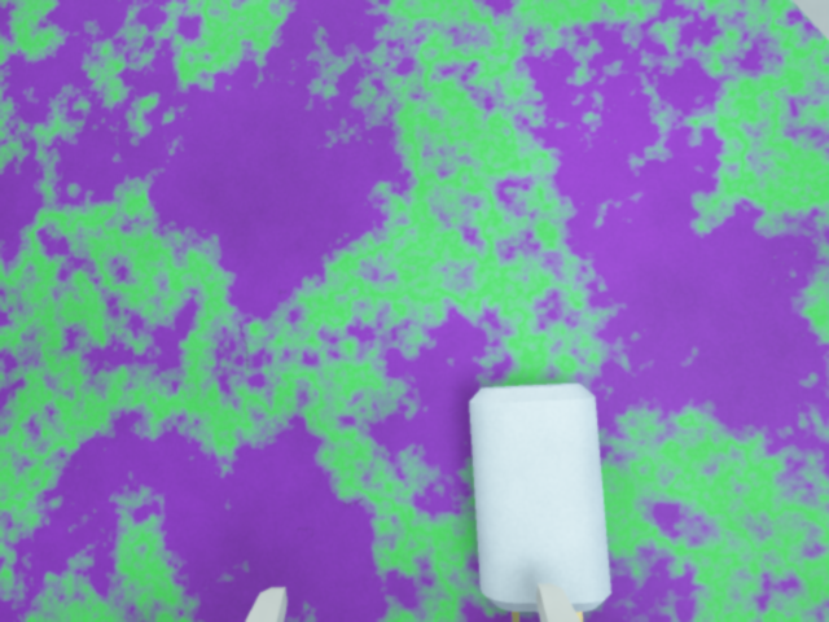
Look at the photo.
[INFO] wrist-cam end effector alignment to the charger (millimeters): right: 26, up: 9
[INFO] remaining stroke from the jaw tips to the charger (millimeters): 15
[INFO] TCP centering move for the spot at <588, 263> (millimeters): right: 42, up: 43
